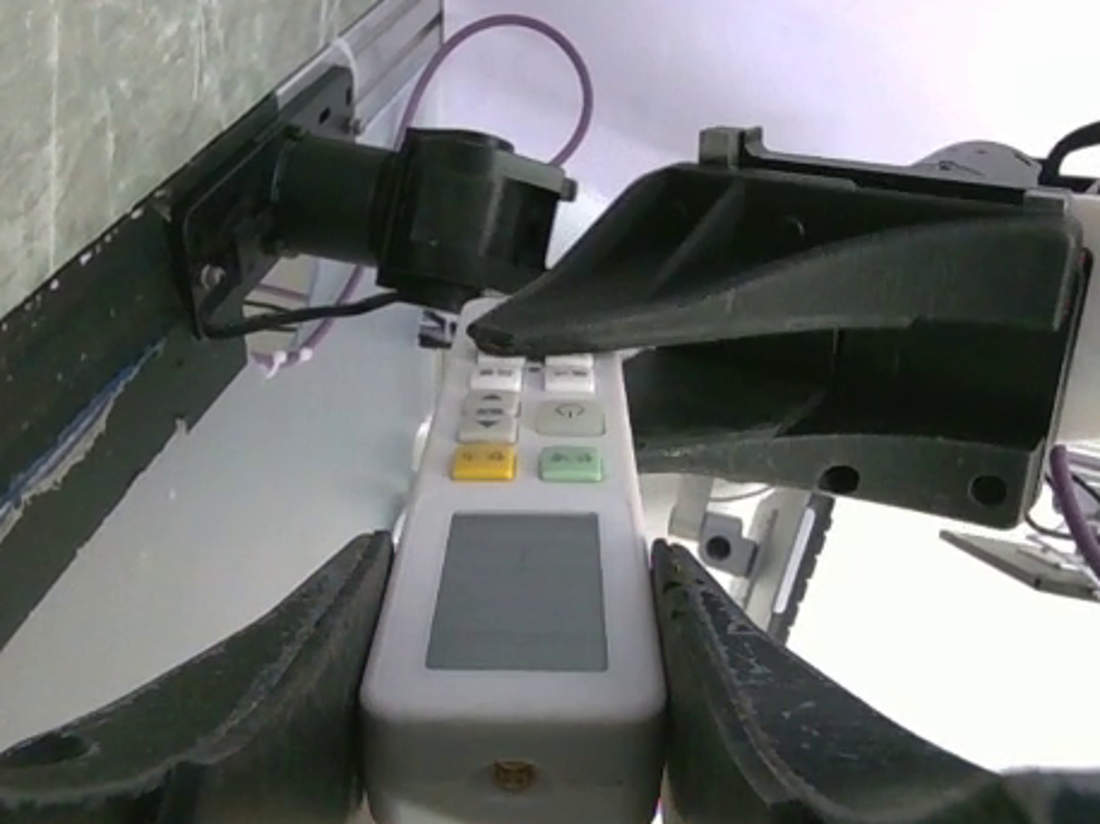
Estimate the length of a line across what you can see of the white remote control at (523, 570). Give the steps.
Physical size ≈ 3.3 cm
Edge pixels: (392, 568), (649, 573)
Size in the image = √((649 - 392)² + (573 - 568)²) = 257 px
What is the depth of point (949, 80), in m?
0.71
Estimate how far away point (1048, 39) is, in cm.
68.0
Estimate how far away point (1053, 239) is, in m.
0.21
